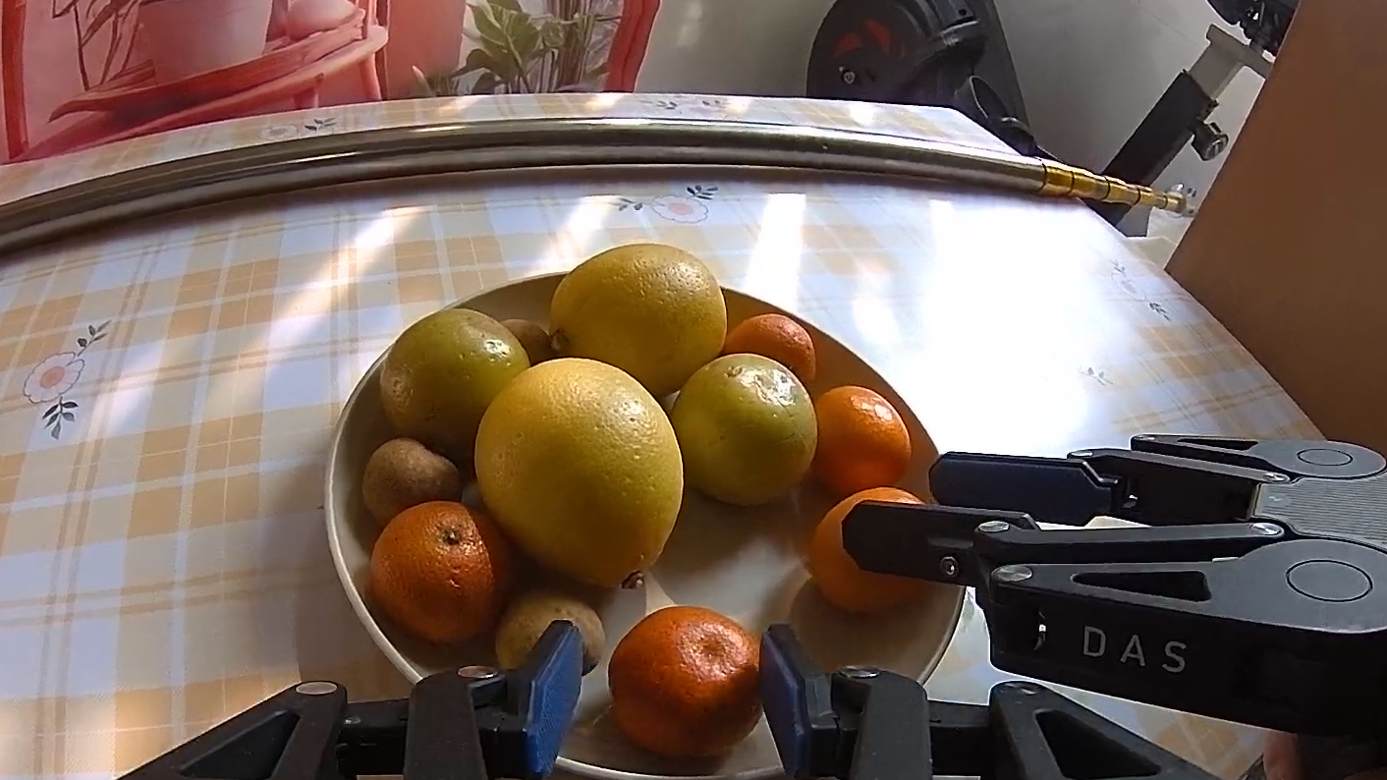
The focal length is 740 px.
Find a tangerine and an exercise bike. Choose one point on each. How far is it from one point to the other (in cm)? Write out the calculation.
Tangerine: pixel (682, 676), depth ≈ 14.3 cm
Exercise bike: pixel (916, 32), depth ≈ 109.2 cm
Offset across the image ≈ 92.9 cm
Depth offset = 109.2 - 14.3 = 94.9 cm
Distance = √(offset across the image² + depth offset²) = √(92.9² + 94.9²) = 132.8 cm
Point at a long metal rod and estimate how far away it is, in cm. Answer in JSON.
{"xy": [213, 179], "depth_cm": 30.5}
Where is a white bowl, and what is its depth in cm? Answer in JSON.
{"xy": [737, 561], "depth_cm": 22.6}
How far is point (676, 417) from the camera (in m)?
0.222
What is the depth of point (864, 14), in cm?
119.9
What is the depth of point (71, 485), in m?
0.196
